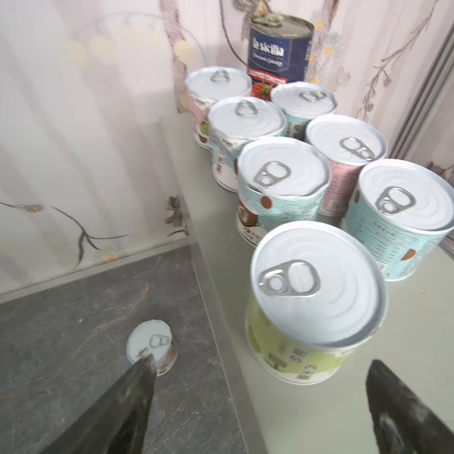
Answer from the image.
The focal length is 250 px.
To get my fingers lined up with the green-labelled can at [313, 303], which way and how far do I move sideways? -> 2.9 centimetres right
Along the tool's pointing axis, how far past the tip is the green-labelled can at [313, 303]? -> 4.0 centimetres
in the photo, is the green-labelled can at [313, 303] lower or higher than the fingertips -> higher
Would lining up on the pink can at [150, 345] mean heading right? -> no
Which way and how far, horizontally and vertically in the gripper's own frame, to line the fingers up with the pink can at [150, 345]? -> 18.5 centimetres left, 28.4 centimetres down
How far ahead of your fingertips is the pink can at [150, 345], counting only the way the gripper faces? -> 24.4 centimetres
